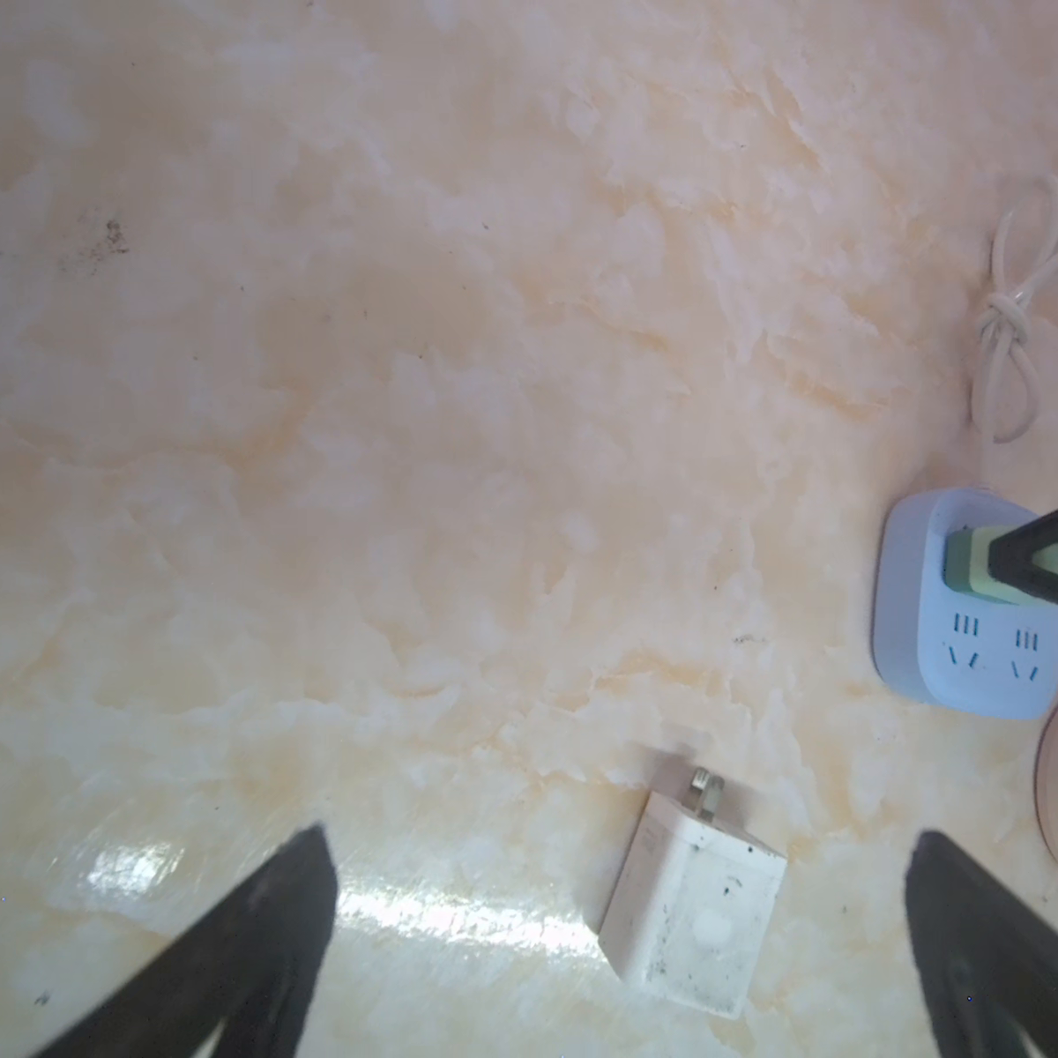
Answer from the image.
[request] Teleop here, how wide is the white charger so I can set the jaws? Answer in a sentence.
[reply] It measures about 5.9 cm.
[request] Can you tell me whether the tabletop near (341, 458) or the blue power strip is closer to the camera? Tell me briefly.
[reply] Looks like the tabletop.
